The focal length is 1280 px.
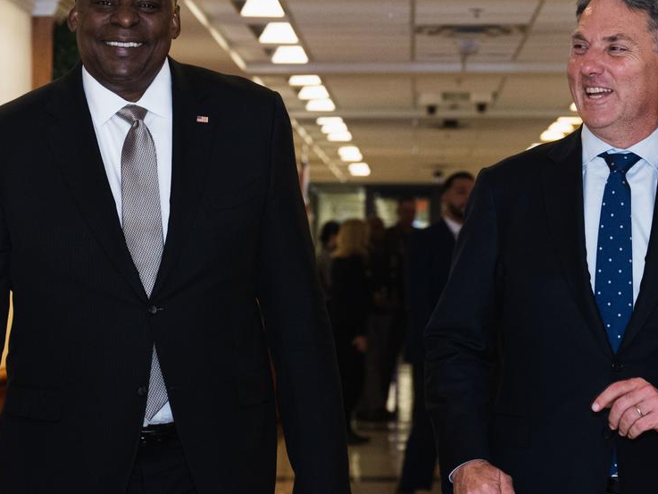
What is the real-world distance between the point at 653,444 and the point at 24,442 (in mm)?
1124

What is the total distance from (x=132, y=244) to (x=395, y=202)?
3005cm

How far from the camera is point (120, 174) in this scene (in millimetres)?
2327

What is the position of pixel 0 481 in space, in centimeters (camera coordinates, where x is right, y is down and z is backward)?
(-59, 42, -230)

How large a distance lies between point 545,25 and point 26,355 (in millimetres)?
7370

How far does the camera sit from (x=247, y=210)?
7.75 ft

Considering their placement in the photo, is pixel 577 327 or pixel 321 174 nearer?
pixel 577 327

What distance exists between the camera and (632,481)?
7.51 ft

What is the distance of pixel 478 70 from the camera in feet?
36.2

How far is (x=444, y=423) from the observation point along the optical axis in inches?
94.3

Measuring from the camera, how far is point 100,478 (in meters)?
2.22

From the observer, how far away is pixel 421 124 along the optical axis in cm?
1621

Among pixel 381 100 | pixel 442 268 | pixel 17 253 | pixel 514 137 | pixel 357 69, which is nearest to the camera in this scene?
pixel 17 253

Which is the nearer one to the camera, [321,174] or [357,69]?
[357,69]

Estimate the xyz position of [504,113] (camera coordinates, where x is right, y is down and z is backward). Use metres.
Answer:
(2.02, -1.54, -14.63)

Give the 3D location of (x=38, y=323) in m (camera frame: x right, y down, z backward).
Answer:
(-0.51, 0.14, -2.27)

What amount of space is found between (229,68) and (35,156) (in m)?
8.73

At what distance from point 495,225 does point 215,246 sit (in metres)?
0.57

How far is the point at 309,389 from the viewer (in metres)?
2.38

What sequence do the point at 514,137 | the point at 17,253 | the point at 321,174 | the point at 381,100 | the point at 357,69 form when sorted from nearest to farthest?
the point at 17,253
the point at 357,69
the point at 381,100
the point at 514,137
the point at 321,174

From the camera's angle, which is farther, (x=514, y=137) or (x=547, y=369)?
(x=514, y=137)

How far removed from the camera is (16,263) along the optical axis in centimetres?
229

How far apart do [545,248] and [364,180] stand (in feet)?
90.4
